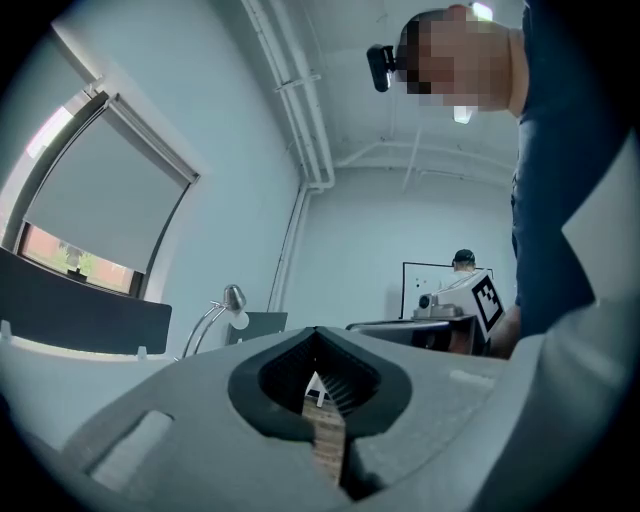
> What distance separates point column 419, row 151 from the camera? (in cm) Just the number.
174
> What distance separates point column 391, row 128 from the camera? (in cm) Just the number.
162
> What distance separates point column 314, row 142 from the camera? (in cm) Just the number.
162
